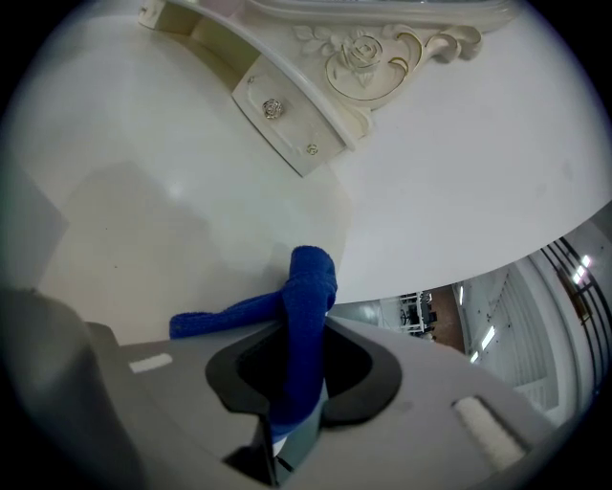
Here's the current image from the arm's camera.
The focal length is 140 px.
Estimate the distance that separates the blue cloth seen at x=305, y=306 and point x=361, y=135. [centimeters] Round it. Reply in plain English.
=> The straight-line distance between the blue cloth seen at x=305, y=306 and point x=361, y=135 is 28 centimetres.
Estimate the distance that separates point x=296, y=254 and point x=420, y=154. [centimeters] Round it. Reply in plain English.
=> The straight-line distance between point x=296, y=254 and point x=420, y=154 is 28 centimetres.
Estimate the distance that separates point x=247, y=199 and point x=297, y=319. [centimeters] Round it. Reply in plain English.
=> The straight-line distance between point x=247, y=199 and point x=297, y=319 is 11 centimetres.
Estimate the distance that separates point x=298, y=122 and point x=296, y=300. [centimeters] Round it. Reply in plain English.
=> The straight-line distance between point x=298, y=122 and point x=296, y=300 is 18 centimetres.
What's the range from the camera to the blue cloth seen at x=305, y=306? [centimeters] Round it. Reply in plain English.
=> Seen from the camera, the blue cloth seen at x=305, y=306 lies at a depth of 9 centimetres.
How far away does point x=297, y=319 sit from the point where this was shot? [centimeters] Round it. Reply in plain English.
=> Looking through the camera, point x=297, y=319 is about 9 centimetres away.
How far away from the viewer does point x=298, y=122 sit? [centimeters] Round it. Reply in plain English.
=> By my estimate, point x=298, y=122 is 14 centimetres from the camera.
Checking: how far is point x=247, y=199 from my camera right now? [centimeters] Round it. Reply in plain English.
=> The range from the camera to point x=247, y=199 is 13 centimetres.
